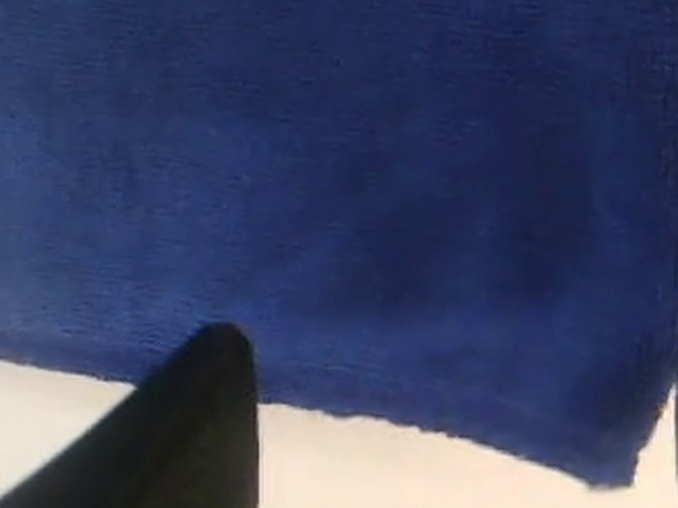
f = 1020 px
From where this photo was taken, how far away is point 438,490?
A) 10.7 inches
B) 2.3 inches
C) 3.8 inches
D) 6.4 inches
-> D
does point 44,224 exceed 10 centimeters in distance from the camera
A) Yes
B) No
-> A
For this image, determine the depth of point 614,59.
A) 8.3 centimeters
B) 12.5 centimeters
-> B
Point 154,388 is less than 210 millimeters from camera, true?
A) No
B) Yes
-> B
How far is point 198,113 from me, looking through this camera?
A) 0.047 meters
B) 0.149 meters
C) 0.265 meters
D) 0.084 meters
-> B
